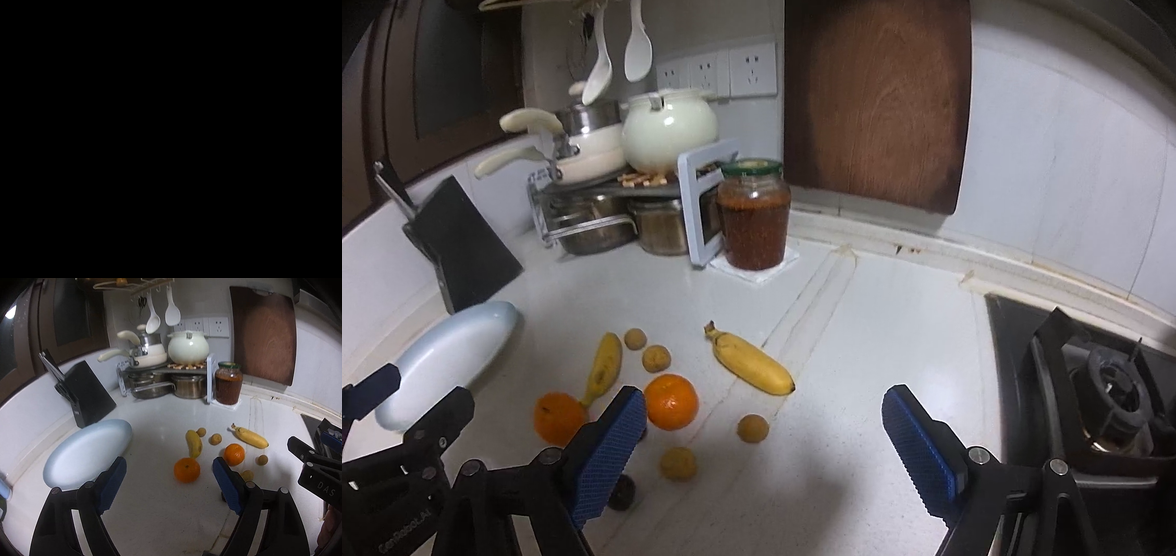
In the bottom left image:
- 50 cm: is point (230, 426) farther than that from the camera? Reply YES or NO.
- NO.
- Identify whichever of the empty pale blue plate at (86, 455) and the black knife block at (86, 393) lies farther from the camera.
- The black knife block.
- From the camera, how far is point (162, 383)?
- 49.6 cm.
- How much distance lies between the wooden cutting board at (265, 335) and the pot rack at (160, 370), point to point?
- 43.5 cm.
